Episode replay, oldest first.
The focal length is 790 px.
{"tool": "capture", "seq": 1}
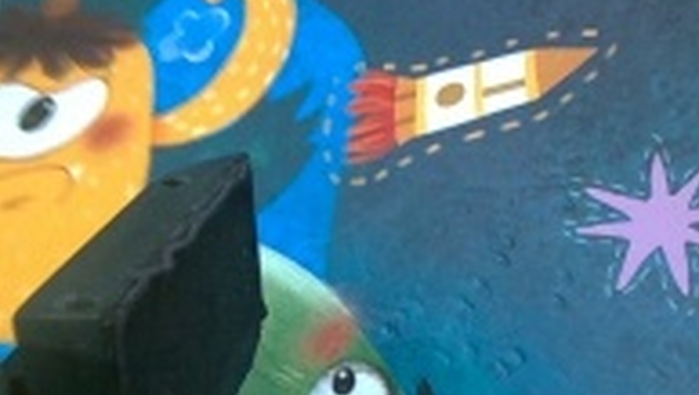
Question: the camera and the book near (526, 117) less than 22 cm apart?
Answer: Yes

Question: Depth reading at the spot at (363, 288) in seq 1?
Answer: 11.8 cm

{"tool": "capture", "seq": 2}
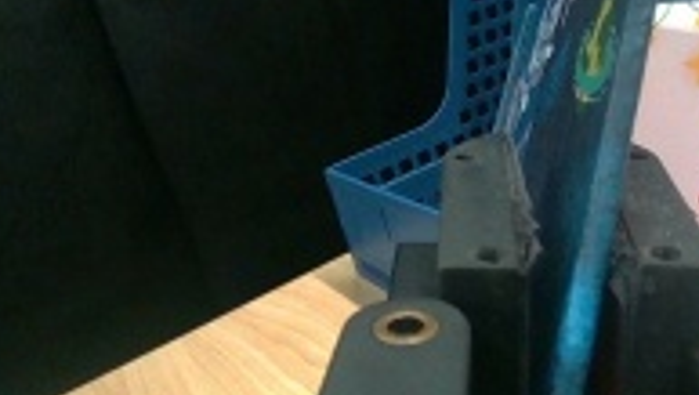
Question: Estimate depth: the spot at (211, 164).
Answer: 135.6 cm

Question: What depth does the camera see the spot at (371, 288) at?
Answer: 59.3 cm

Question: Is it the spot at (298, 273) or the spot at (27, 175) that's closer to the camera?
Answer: The spot at (27, 175)

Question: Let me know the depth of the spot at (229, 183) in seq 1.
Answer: 9.2 cm

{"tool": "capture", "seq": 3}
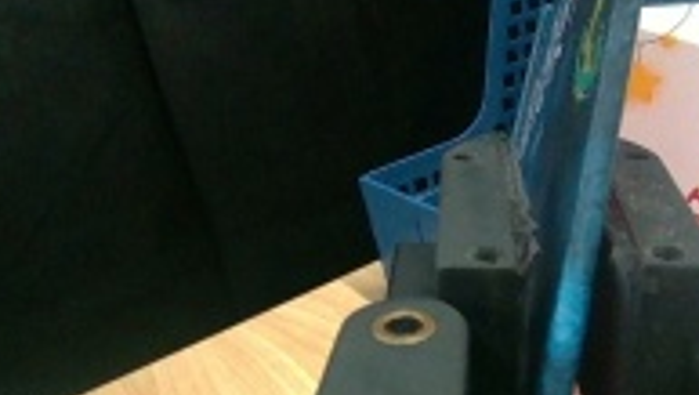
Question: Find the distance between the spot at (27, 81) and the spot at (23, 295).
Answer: 31.4 cm

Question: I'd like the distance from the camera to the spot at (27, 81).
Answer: 119.6 cm

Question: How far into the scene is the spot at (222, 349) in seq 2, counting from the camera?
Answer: 58.0 cm

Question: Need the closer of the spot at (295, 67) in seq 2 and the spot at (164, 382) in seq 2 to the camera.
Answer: The spot at (164, 382) in seq 2

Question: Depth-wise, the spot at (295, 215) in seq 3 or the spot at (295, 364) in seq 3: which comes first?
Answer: The spot at (295, 364) in seq 3

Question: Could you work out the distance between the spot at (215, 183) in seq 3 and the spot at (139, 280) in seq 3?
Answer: 19.4 cm

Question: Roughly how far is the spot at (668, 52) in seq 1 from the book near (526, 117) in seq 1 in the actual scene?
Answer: 2.4 cm

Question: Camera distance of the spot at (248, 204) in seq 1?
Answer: 9.6 cm

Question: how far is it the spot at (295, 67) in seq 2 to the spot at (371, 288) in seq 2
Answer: 84.2 cm

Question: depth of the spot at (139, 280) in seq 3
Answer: 132.8 cm

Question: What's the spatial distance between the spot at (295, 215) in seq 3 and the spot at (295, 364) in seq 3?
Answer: 88.1 cm

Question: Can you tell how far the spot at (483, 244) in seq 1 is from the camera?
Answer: 11.3 cm

